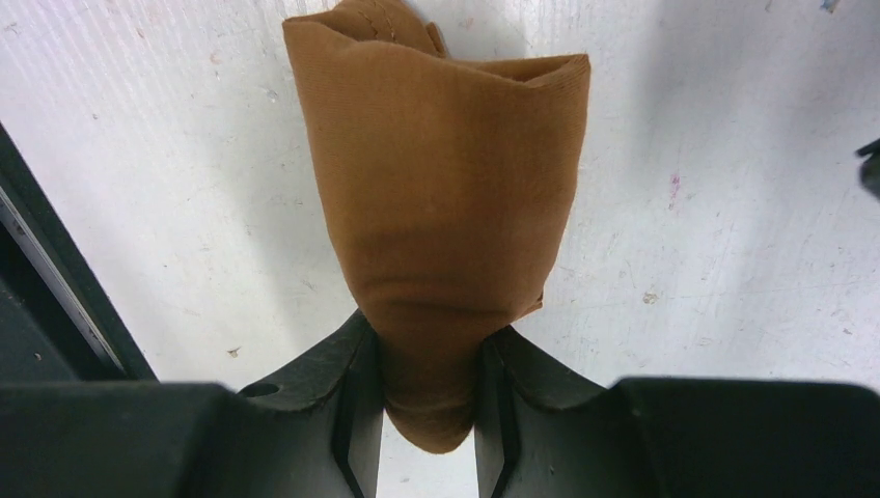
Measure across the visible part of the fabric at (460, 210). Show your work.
Actual size ≈ 5.3 cm
Endpoints: (331, 240), (575, 185)
Apparent size = √((575 − 331)² + (240 − 185)²) = 250 px
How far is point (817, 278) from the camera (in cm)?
15.1
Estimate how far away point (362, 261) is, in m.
0.098
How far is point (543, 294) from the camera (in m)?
0.155
